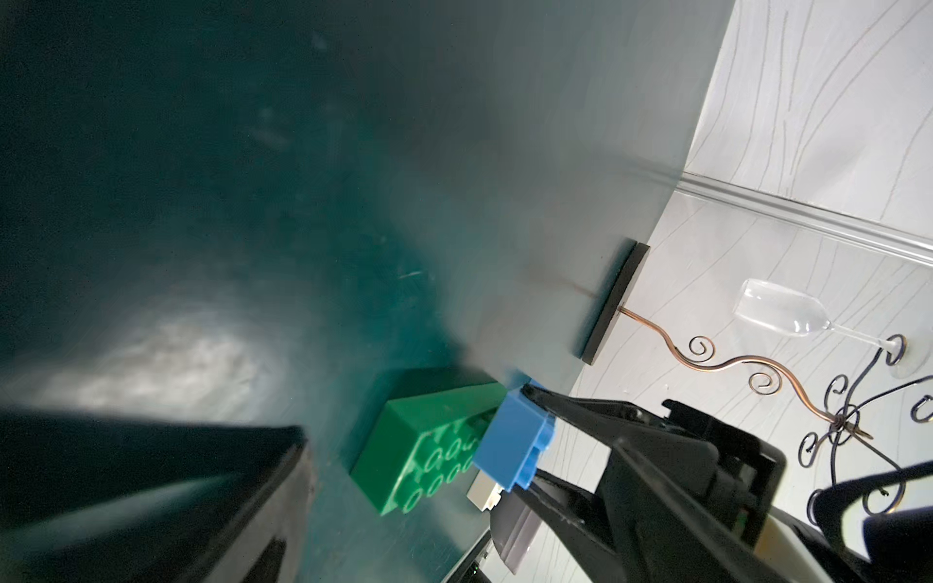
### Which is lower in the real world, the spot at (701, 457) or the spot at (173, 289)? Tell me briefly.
The spot at (173, 289) is lower.

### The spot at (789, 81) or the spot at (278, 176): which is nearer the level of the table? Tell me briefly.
The spot at (278, 176) is lower.

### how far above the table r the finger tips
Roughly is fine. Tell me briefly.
The drop is 0.04 m.

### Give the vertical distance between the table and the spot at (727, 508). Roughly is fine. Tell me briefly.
It's 0.12 m up.

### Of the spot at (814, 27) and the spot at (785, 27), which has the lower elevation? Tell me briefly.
It's the spot at (785, 27).

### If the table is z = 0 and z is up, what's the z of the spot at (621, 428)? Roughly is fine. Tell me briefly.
Its height is 0.07 m.

